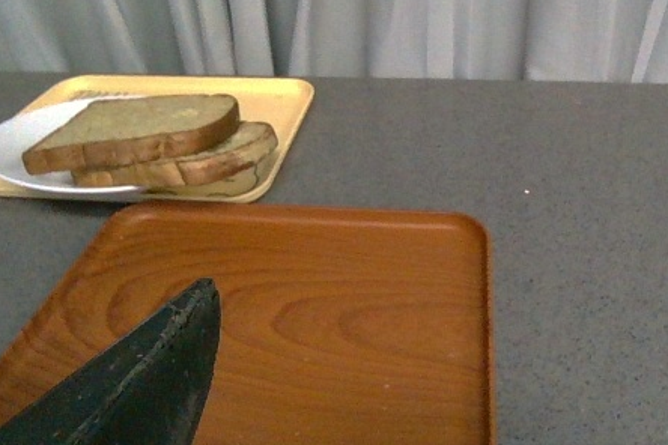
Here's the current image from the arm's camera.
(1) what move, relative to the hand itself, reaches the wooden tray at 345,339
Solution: 0.057 metres left, 0.226 metres down, 0.206 metres forward
